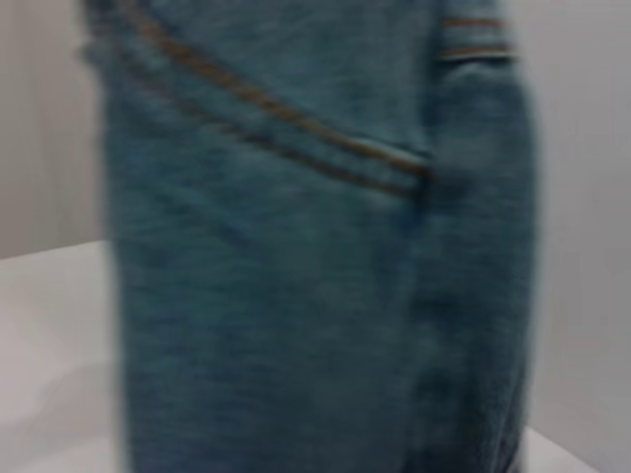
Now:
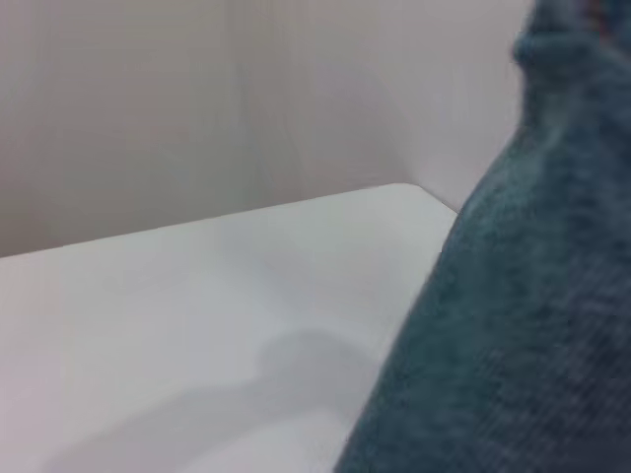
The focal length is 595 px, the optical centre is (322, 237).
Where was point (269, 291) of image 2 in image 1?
[33, 328]
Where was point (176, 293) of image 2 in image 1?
out of view
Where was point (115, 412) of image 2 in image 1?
out of view
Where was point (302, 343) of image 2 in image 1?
[63, 374]
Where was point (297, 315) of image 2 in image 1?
[61, 348]
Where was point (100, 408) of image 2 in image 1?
out of view
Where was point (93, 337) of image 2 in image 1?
out of view
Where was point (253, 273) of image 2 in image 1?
[18, 312]
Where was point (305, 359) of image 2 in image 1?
[64, 388]
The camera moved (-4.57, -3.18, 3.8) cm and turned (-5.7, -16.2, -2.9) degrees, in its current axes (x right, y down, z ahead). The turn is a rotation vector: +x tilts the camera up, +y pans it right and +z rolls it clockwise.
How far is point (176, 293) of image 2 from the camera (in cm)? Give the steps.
Match in image 1: out of view, so can't triangulate
Depth ≈ 50.5 cm
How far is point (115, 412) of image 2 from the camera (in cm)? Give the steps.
Match in image 1: out of view, so can't triangulate
Depth ≈ 38.3 cm
